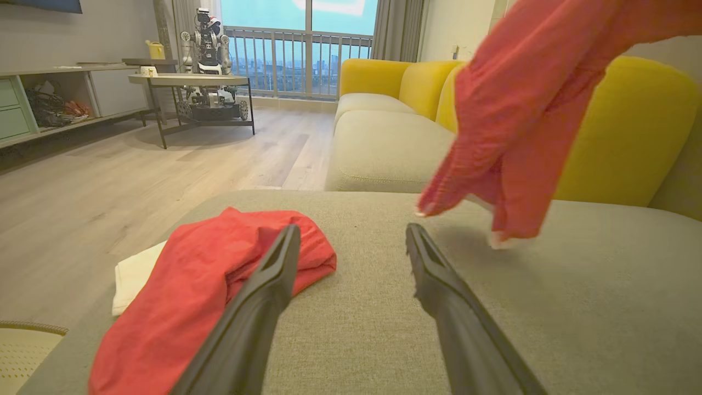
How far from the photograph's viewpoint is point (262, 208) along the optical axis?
44.1 centimetres

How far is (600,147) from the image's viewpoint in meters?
0.60

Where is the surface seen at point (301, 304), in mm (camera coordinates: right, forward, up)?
(-47, 264, -114)

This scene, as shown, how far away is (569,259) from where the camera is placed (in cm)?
34.4

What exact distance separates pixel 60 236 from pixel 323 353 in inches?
46.48

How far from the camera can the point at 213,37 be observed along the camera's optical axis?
84.45 inches

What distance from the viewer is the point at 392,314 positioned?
0.852ft

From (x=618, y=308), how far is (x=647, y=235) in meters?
0.26

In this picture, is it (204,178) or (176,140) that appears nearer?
(204,178)

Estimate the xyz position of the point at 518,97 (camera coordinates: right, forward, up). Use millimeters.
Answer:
(156, 243, 84)

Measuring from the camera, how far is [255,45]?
3.00m

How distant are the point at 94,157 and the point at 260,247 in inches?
74.66

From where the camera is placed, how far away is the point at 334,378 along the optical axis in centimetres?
20.8

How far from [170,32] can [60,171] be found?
170.3 centimetres

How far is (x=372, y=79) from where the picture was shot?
2.36m

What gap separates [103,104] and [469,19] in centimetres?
248.0

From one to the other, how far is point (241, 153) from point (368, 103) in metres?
0.89

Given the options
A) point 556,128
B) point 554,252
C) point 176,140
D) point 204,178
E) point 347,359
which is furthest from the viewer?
point 176,140

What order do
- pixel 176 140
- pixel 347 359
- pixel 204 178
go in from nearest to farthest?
pixel 347 359 < pixel 204 178 < pixel 176 140

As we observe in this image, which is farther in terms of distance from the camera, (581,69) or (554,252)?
(554,252)

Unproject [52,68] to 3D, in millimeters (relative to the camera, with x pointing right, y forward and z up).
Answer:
(-1695, 1429, 690)

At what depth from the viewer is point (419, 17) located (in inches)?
107.74
